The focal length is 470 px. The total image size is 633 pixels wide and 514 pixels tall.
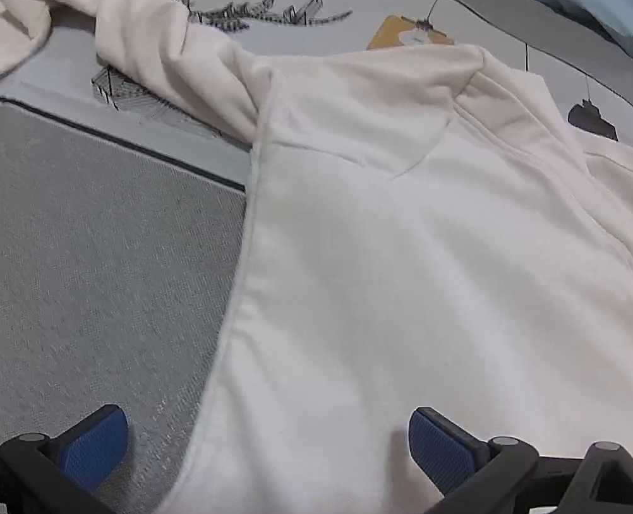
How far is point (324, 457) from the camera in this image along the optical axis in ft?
0.549

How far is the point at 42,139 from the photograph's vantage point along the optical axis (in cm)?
23.8

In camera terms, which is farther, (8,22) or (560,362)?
(8,22)

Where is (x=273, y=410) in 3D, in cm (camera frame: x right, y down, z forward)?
(-1.6, 5.9, 17.3)

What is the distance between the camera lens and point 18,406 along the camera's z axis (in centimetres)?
15.9

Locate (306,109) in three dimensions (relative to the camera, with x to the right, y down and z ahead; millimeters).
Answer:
(-4, -85, 261)

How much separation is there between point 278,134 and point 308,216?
2.00 inches

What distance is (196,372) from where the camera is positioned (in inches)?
7.22

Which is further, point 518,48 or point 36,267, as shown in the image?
point 518,48

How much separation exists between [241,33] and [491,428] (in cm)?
30.5

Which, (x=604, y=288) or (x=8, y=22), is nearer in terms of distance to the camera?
(x=604, y=288)

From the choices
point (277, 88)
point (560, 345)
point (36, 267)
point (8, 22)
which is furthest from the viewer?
point (8, 22)

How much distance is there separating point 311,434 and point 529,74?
312 mm

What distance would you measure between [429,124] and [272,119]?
10.1cm

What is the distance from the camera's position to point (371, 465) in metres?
0.169

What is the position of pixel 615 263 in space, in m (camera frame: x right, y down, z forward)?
(0.185, 0.000, 0.247)

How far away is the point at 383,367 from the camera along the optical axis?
0.194 metres

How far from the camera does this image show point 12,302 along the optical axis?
0.183m

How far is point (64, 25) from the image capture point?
0.306m

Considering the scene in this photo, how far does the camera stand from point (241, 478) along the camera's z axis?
15.7 cm

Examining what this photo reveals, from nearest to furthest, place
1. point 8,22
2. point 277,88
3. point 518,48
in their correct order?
point 277,88
point 8,22
point 518,48

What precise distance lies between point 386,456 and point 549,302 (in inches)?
4.76

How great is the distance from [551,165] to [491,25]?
0.218 metres
